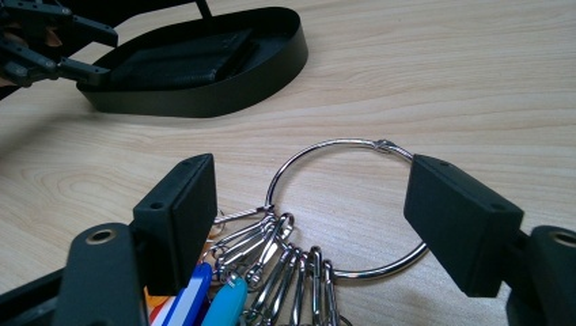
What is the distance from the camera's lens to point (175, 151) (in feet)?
0.769

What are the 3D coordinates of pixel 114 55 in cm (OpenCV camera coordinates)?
(-23.6, -14.7, 40.1)

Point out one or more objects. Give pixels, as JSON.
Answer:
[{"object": "key ring", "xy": [340, 204]}]

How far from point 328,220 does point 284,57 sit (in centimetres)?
15.2

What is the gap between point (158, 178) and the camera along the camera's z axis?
0.217 meters

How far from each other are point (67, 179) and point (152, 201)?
0.796 ft

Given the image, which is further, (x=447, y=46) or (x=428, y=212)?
(x=447, y=46)

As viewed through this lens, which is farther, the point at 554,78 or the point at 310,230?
the point at 554,78

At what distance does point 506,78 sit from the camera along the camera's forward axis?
185 millimetres

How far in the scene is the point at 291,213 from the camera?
0.149m

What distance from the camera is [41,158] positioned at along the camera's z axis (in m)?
0.300

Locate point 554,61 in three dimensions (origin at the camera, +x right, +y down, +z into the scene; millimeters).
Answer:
(166, -63, 182)

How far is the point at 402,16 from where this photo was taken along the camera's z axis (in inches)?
11.23

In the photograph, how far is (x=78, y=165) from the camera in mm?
267

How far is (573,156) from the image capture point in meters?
0.136

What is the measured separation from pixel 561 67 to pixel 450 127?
0.081 meters

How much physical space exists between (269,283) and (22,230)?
21.4 centimetres

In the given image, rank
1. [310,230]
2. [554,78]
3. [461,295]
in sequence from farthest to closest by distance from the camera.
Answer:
1. [554,78]
2. [310,230]
3. [461,295]
